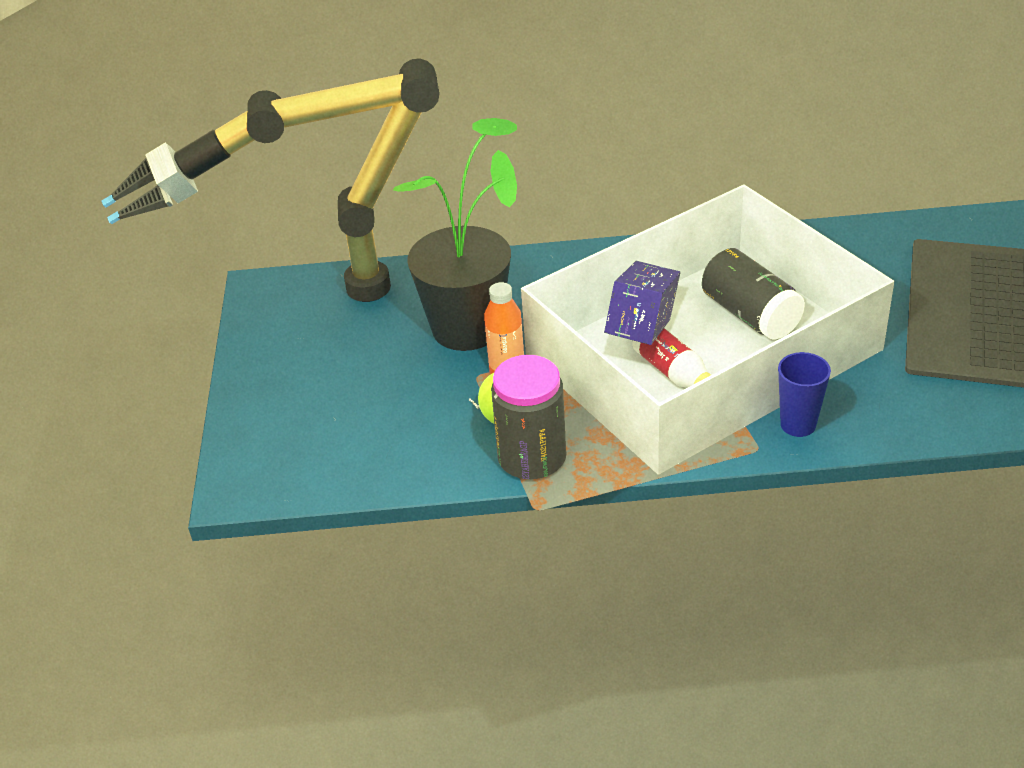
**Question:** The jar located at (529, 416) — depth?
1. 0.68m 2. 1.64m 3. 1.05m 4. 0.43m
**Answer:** 2

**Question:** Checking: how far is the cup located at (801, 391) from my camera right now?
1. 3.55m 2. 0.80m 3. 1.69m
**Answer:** 3

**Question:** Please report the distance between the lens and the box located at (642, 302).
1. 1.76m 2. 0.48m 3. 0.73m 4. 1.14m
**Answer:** 1

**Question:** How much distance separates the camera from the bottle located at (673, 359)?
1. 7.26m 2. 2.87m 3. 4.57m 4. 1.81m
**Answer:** 4

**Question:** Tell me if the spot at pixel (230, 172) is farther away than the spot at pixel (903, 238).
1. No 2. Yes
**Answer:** 2

